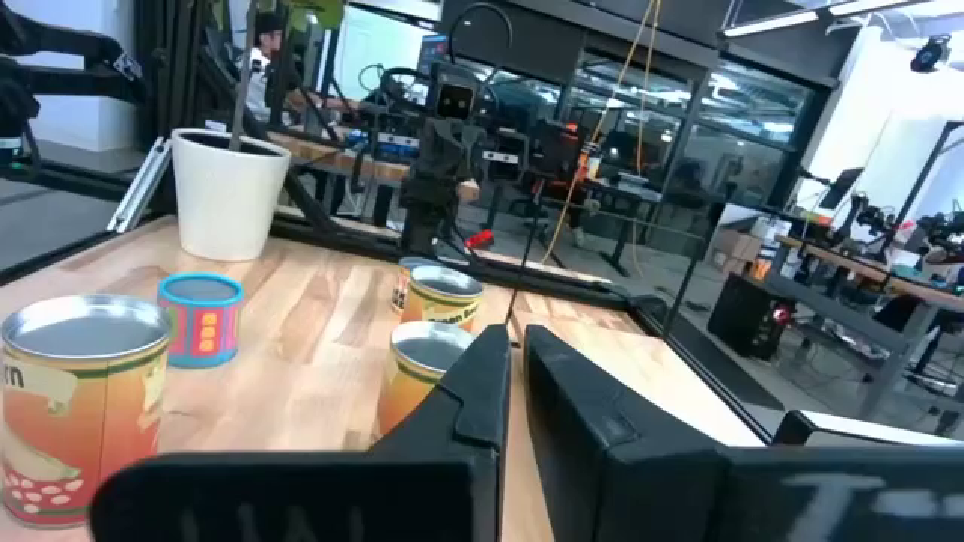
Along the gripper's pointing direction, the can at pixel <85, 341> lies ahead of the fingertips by 0.113 m.
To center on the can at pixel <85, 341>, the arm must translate left.
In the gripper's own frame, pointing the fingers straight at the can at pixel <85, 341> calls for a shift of 0.201 m to the left and 0.059 m down.
